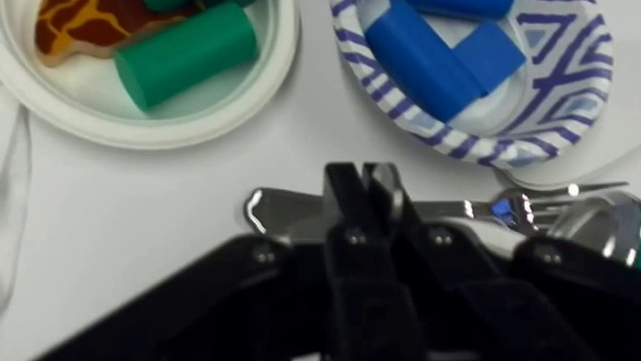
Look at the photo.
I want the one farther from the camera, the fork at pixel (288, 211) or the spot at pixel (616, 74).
The spot at pixel (616, 74)

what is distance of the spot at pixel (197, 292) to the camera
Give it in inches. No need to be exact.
About 4 inches

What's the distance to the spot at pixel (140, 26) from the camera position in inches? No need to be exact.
About 11 inches

